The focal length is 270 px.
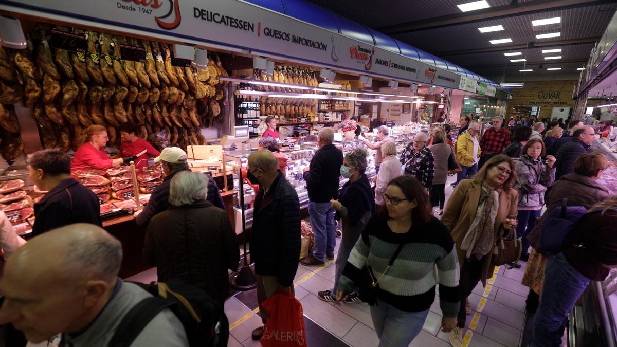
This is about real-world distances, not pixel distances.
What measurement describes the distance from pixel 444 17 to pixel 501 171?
259 inches

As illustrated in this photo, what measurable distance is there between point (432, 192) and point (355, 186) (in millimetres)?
3174

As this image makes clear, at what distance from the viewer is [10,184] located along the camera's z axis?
2.81 metres

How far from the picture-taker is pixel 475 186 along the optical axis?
97.6 inches

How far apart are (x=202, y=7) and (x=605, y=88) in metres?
12.9

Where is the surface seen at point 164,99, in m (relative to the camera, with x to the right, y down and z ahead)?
(-2.75, -1.40, 5.07)

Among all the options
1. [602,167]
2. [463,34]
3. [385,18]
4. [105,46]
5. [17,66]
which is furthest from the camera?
[463,34]

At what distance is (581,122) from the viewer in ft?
22.7

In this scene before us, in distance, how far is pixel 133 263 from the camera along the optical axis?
11.5 ft

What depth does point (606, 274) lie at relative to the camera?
2084mm

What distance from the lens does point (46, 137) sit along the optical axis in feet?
13.6

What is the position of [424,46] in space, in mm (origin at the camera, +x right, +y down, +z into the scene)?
(4584, -5042, 10523)

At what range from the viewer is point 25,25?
145 inches

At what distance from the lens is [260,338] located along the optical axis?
2.64m

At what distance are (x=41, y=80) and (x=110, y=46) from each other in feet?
3.43

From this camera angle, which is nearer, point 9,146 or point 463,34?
point 9,146

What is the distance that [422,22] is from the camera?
7.48 m

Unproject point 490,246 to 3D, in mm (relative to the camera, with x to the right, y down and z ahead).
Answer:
(1701, 683, 2490)

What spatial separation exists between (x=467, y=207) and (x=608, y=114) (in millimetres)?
17609

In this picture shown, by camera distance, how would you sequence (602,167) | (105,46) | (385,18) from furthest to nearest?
(385,18) → (105,46) → (602,167)

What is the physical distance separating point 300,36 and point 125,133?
3541 mm
